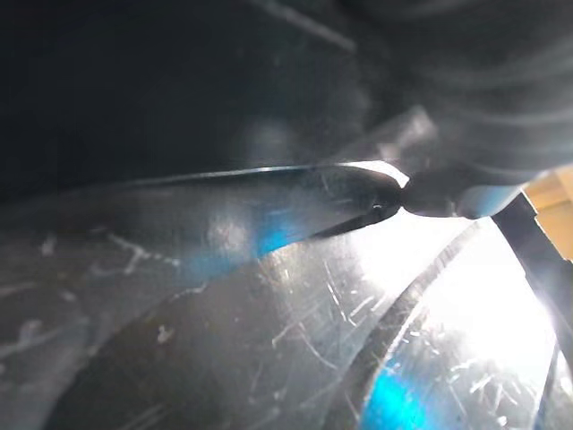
Q: For this image, determine the depth of the point at (330, 52).
A: It's roughly 76 millimetres from the lens.
Q: What's the distance to the point at (109, 230) from the camera position?
A: Close to 74 millimetres.
Q: What's the camera depth reading for the point at (62, 157)?
A: Depth: 66 millimetres.
Q: Distance from camera to the point at (285, 407): does it exceed 46 millimetres? Write 1 for yes and 0 for no.
A: 1
Q: Depth to the point at (76, 138), please.
A: I'd say 64 millimetres.
Q: What distance separates the point at (100, 121) from the camera?
A: 64 millimetres.
